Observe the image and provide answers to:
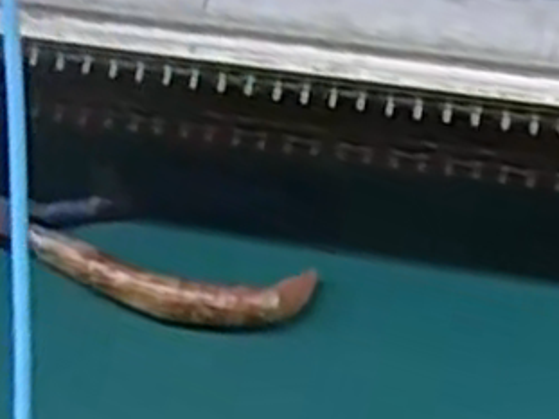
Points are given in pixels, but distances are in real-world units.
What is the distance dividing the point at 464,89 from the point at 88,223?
7.25 inches

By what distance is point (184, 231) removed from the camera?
517 millimetres

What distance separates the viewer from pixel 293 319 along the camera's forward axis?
0.48m

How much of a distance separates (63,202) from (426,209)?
0.15 meters

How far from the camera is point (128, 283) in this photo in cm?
48.1

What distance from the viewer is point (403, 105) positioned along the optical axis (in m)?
0.41

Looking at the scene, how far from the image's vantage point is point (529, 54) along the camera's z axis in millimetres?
400

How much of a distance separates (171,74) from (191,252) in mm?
116

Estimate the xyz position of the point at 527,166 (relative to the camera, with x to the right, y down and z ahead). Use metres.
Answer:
(0.085, -0.015, 0.423)

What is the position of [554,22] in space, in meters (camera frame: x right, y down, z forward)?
(0.091, -0.062, 0.404)

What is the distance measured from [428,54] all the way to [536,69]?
35 mm

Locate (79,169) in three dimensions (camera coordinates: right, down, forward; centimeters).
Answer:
(-8.1, -1.6, 51.1)

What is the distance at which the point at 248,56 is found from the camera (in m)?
0.41

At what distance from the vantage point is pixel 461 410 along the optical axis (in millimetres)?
454

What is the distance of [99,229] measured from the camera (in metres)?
0.52

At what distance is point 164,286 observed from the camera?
0.47m
